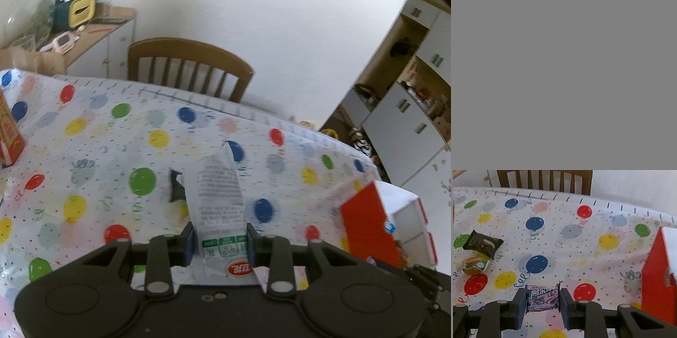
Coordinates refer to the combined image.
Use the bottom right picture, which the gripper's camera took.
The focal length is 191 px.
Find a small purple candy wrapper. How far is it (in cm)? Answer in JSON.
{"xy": [542, 297], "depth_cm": 13.6}
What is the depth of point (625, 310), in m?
0.082
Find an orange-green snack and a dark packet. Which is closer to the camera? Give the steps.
Orange-green snack: at (475, 265), depth ≈ 32.5 cm
Dark packet: at (483, 243), depth ≈ 37.6 cm
Depths: 32.5 < 37.6
Closer: orange-green snack
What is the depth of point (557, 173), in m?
0.814
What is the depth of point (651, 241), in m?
0.374
